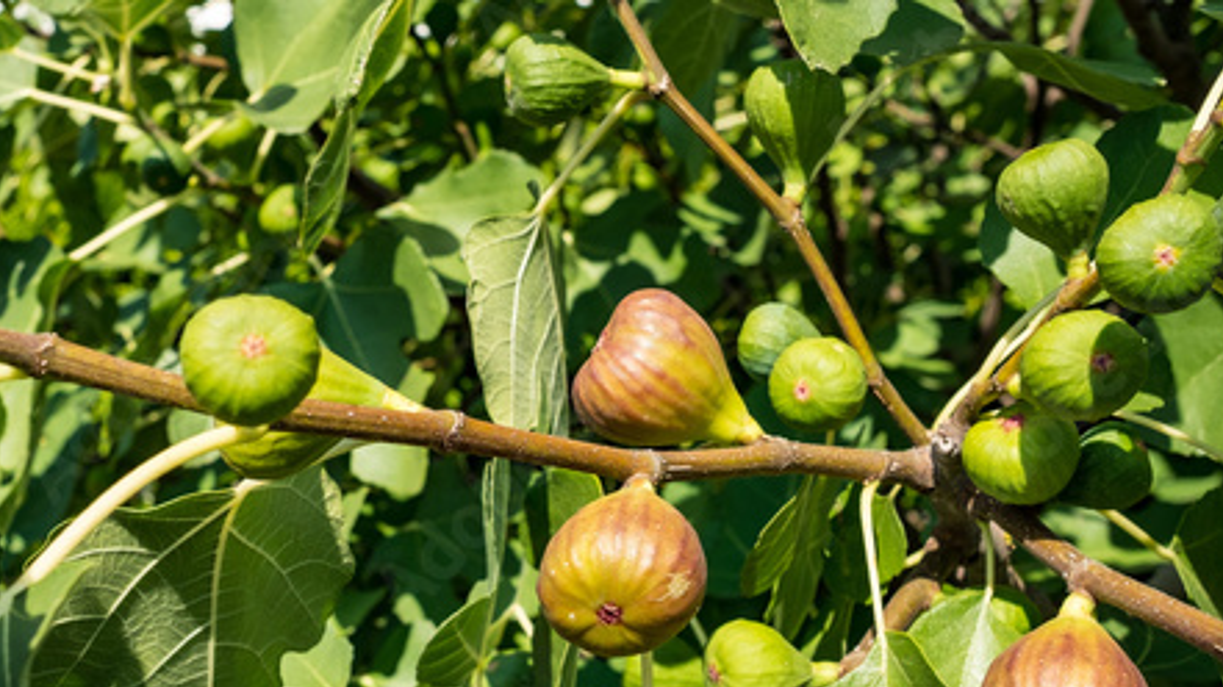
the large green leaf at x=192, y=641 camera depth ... 55.1 cm
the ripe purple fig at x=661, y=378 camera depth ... 50.9 cm
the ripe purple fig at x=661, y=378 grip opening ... 4.1 cm
